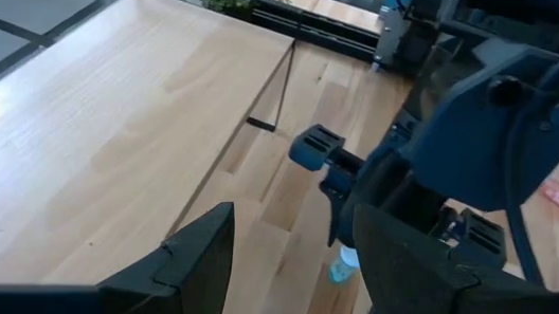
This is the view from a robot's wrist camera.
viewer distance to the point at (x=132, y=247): 208 millimetres
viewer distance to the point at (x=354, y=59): 626 millimetres
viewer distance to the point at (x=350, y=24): 658 millimetres
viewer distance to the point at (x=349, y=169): 240 millimetres
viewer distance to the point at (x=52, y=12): 1975 millimetres
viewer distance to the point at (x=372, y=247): 93 millimetres
